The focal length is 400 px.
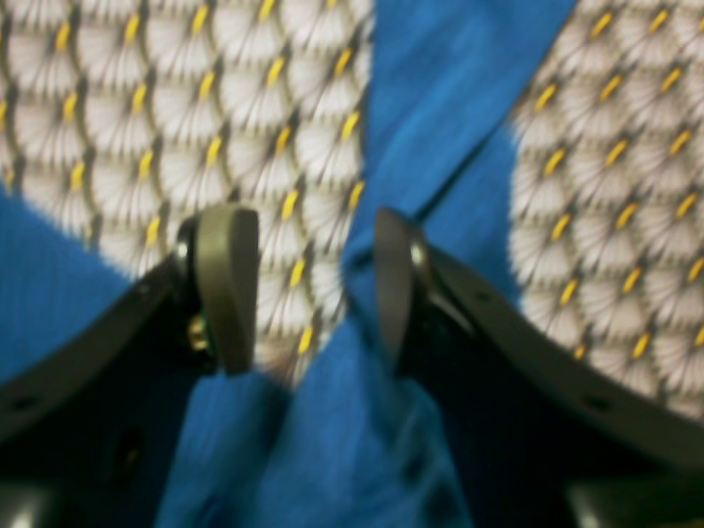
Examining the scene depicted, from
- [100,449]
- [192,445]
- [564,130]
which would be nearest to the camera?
[100,449]

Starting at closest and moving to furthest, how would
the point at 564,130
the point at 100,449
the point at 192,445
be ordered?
the point at 100,449, the point at 192,445, the point at 564,130

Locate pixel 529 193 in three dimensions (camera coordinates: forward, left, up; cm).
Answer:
(17.4, -7.3, 2.9)

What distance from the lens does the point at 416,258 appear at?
0.287 ft

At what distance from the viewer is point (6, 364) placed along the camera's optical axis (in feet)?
0.466

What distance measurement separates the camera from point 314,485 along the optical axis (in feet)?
0.506

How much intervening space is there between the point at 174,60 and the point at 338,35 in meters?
0.069

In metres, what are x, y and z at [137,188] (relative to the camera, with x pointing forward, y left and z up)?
(0.157, 0.088, 0.031)

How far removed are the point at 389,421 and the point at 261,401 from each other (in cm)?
5.2

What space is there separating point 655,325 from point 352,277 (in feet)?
0.420

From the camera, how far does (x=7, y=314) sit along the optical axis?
144mm

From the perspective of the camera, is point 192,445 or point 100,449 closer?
point 100,449

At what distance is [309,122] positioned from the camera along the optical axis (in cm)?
16.6

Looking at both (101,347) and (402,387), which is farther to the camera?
(402,387)

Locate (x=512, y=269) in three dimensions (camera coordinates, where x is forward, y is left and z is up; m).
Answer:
(0.172, -0.065, -0.002)

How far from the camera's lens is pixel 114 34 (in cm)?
15.8

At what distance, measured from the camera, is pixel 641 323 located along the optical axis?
17.8cm

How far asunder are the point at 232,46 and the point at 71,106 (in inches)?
2.80

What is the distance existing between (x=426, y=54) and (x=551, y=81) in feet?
0.178

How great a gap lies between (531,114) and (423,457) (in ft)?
0.485

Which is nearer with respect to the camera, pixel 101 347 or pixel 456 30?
pixel 101 347

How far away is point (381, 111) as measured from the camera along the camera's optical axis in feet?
0.555

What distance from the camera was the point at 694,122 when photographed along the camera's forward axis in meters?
0.185
